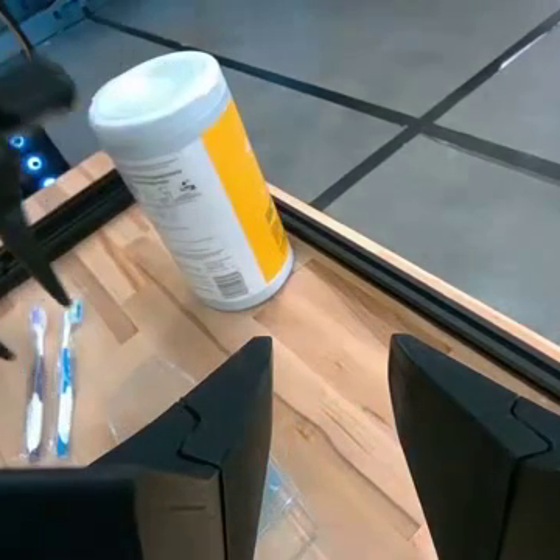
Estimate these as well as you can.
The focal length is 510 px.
Q1. How far ahead of the fingertips is the yellow label @ x=241, y=182, measured along the gripper's pointing direction? Spell it out.
A1. thirty-one centimetres

Q2. The yellow label @ x=241, y=182, relative to the gripper: left side or right side?
A2. left

